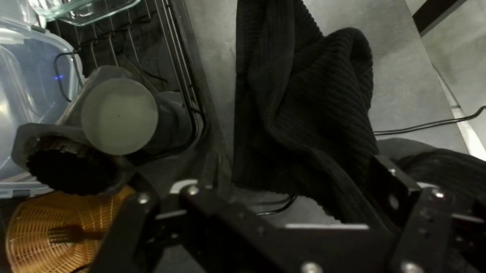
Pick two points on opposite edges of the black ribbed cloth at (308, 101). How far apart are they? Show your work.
True size ≈ 22.6 cm
Opposite edges: (306, 195), (311, 16)
Apparent size = √((311 − 306)² + (195 − 16)²) = 179 px
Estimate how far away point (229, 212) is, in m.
0.09
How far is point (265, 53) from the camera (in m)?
0.34
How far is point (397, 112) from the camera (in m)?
0.34
